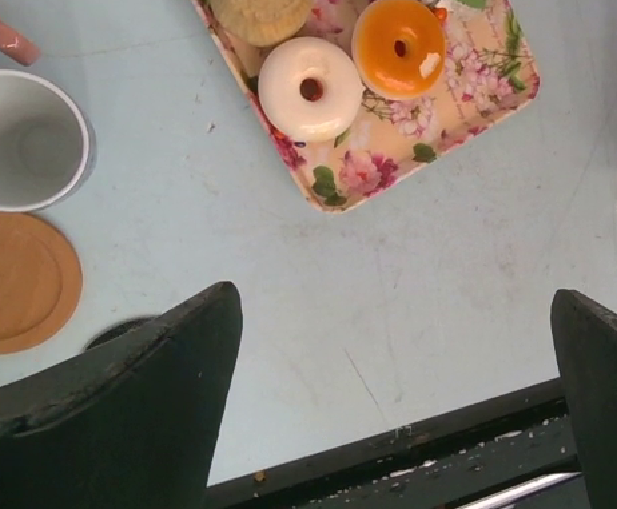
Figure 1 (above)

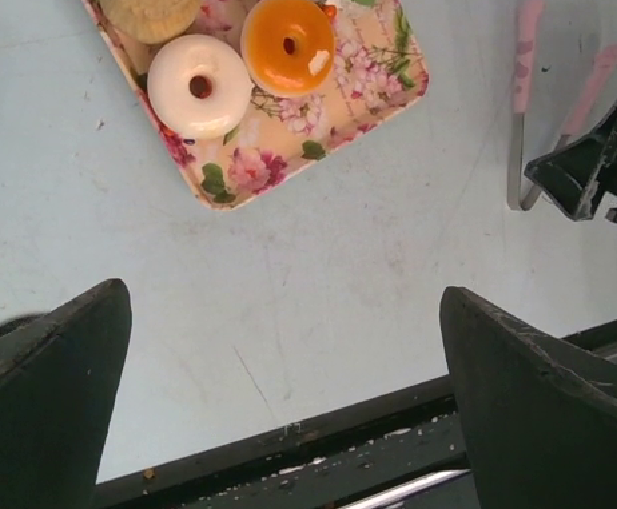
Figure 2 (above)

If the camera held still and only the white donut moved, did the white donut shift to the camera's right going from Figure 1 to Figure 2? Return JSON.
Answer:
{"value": "no"}
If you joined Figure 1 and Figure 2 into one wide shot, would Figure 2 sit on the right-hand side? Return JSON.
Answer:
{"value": "yes"}
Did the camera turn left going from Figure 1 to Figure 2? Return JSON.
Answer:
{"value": "no"}
